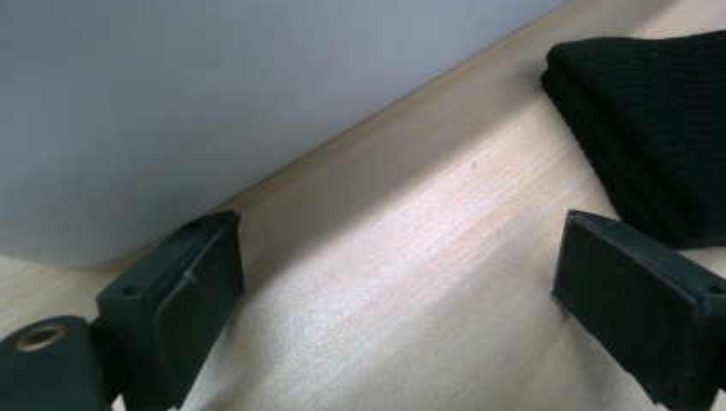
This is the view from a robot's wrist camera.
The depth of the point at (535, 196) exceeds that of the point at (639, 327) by five centimetres.
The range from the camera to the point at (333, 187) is eleven centimetres.
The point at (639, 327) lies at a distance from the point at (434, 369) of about four centimetres.
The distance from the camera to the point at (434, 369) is nine centimetres.
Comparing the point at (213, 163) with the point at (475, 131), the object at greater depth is the point at (475, 131).
